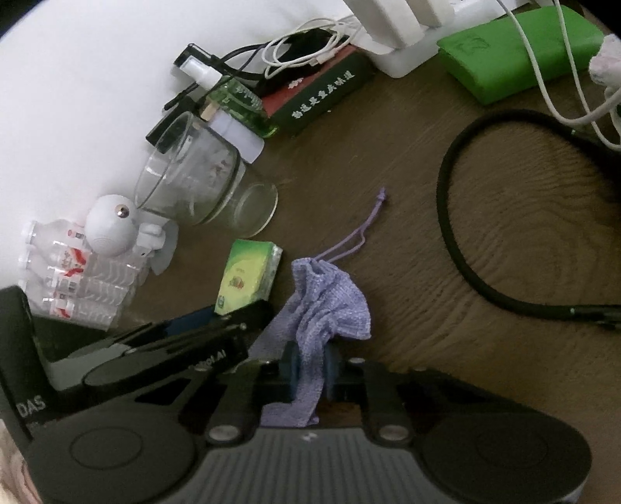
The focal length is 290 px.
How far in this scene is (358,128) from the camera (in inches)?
8.22

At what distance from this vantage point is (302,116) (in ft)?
0.784

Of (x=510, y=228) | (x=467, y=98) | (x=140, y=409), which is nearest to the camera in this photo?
(x=140, y=409)

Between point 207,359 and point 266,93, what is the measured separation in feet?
0.866

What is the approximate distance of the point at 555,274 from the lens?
0.345 feet

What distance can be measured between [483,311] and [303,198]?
6.25 inches

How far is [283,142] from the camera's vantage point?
0.874ft

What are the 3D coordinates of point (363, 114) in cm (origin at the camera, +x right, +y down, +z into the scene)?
(4.4, -13.9, 21.0)

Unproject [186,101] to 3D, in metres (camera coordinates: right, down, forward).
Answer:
(-0.126, -0.181, 0.231)

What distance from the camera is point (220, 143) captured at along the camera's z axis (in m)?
0.188

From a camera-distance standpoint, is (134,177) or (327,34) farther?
(134,177)

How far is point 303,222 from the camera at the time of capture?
0.719 feet

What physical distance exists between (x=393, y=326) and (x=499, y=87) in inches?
6.72

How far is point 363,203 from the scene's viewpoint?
189mm

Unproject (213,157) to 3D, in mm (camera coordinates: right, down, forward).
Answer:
(-69, -87, 183)

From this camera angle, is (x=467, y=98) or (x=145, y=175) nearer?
(x=467, y=98)

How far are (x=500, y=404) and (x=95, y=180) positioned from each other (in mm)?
439

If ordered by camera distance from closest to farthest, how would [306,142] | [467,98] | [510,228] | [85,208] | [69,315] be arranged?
[510,228]
[467,98]
[306,142]
[85,208]
[69,315]

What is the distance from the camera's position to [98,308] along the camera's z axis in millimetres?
419

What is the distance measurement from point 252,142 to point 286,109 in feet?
0.203

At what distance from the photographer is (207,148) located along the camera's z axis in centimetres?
17.8

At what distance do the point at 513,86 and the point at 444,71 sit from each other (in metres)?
0.067

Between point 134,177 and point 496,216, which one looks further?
point 134,177
